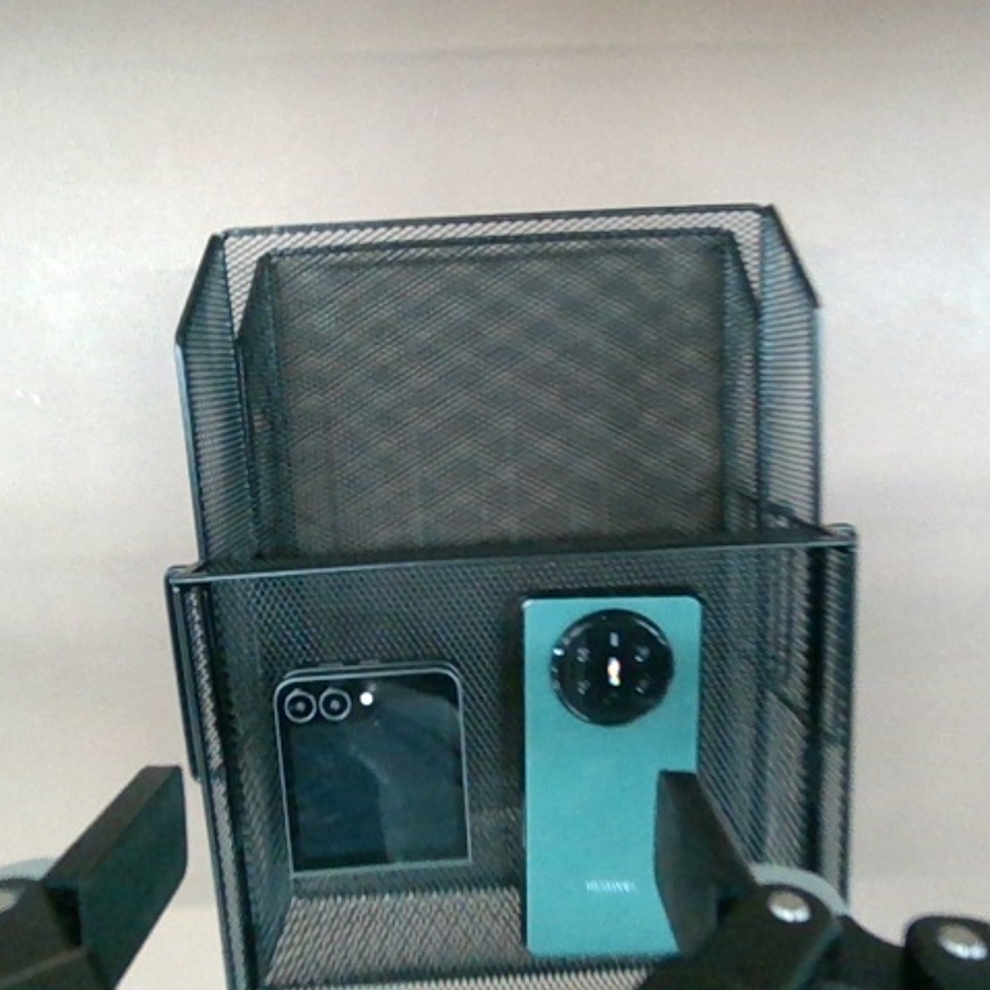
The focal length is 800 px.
A vertical line sweeps across the photo from left to right. Which does it reach last, the black phone at pixel 368,767 or the green phone at pixel 612,776? Answer: the green phone
Does a push to the right in the image carry the green phone at pixel 612,776 toward or away from the black phone at pixel 368,767? Answer: away from
